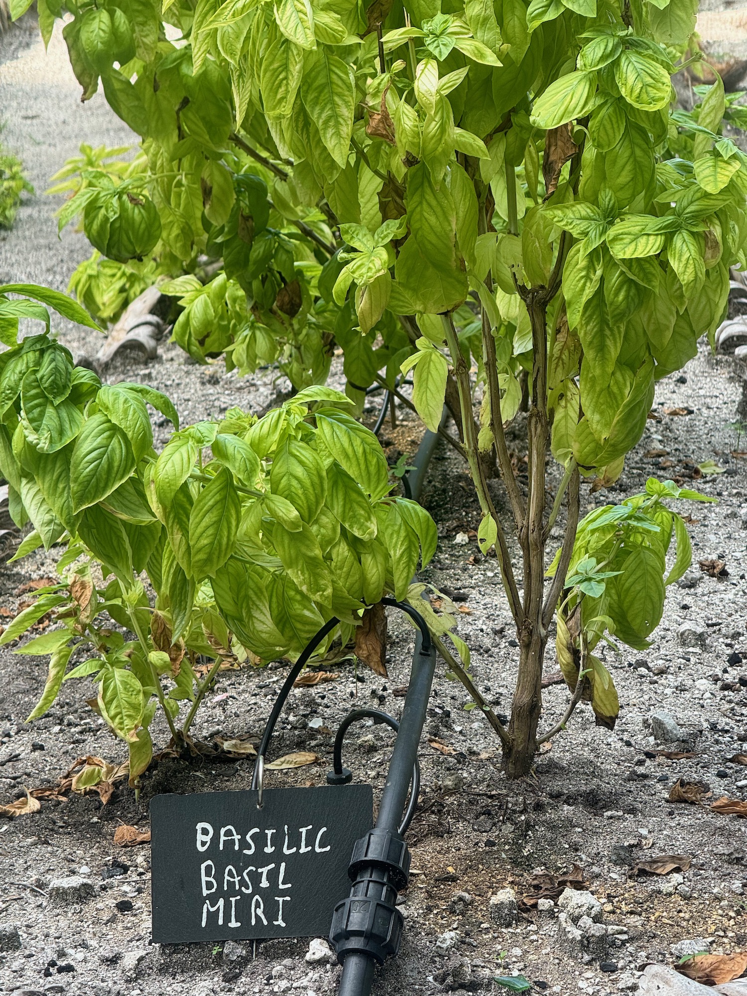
Say the depth of point column 80, row 494. Reply in plain English. Close to 91.5 cm.
From the camera, how far is the plant branch near column 477, row 468? Reply in plain English. The camera is 107.6 cm from the plant branch near column 477, row 468.
What's the depth to the thick main stem near column 533, row 555? Reply in plain English. Somewhere near 108.0 cm.
Distance of point column 740, row 171 relative to the black slate plant label near column 254, row 860? Reply in plain English. My estimate is 54.4 cm.
Check: the black slate plant label near column 254, row 860 nearer than 190 cm to camera? Return a boolean. true
Work out how far the wilted brown leaf near column 372, row 638 is from the camera's viewpoint. Reply in plain English. The wilted brown leaf near column 372, row 638 sits about 99.8 cm away.
Estimate how far from the lens point column 740, row 171 is. Reply in plain English. Somewhere near 90.5 cm.
Compute the depth of point column 490, row 14 in camera coordinates. Reply in plain English. 89.3 cm, roughly.
